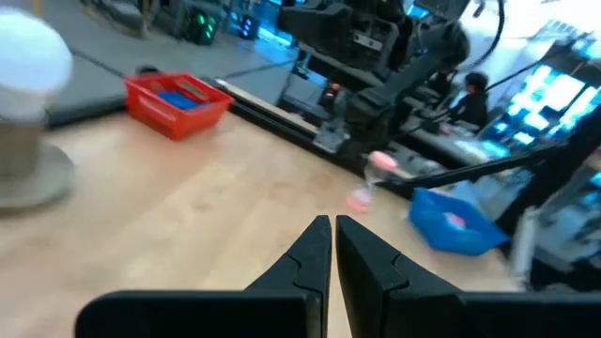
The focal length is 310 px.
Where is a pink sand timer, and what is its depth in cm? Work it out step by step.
Pixel: (380, 165)
Opposite edges: (352, 208), (387, 155)
Size in pixels = √((387 - 352)² + (208 - 155)²) = 64 px
Physical size ≈ 10.6 cm
Distance from the camera = focal length · physical size / size in pixels = 310 · 10.6 / 64 = 51.3 cm
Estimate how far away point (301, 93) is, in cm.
322.3
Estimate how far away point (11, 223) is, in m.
0.250
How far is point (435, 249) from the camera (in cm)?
51.3
